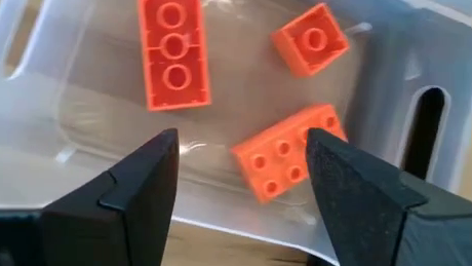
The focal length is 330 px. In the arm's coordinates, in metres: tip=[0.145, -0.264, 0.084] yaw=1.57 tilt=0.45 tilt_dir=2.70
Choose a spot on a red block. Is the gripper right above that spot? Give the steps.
Red block: at (172, 39)
Going straight down, the gripper lands at: (199, 122)
Offset right in the picture ≈ -0.019 m
Offset up in the picture ≈ 0.045 m
Picture right, in the arm's axes = (cos(yaw), sin(yaw)) = (cos(1.57), sin(1.57)) = (0.001, 1.000)
Picture up, in the arm's axes = (-sin(yaw), cos(yaw)) = (-1.000, 0.001)
Move = offset right × picture right + offset up × picture up = -0.019 × (0.001, 1.000) + 0.045 × (-1.000, 0.001) = (-0.045, -0.019) m
New position = tip + move = (0.145, -0.264) + (-0.045, -0.019) = (0.100, -0.283) m
Distance to move = √((-0.045)² + (-0.019)²) = 0.049 m
Lined up (within 0.02 m)? 0.049 ≥ 0.02, so no
